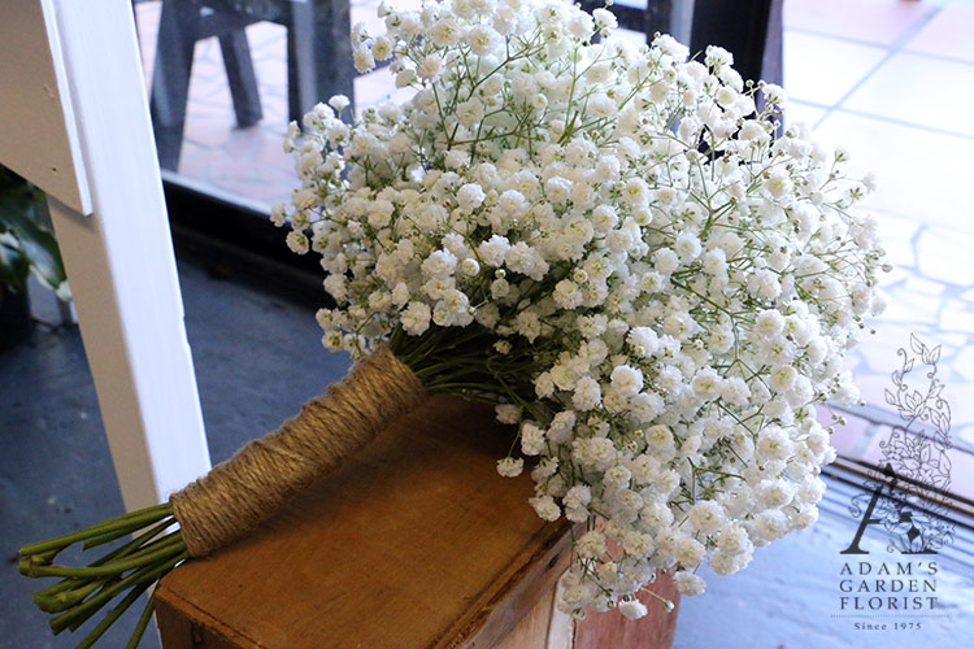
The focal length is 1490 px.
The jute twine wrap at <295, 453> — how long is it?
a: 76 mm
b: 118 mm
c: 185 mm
b
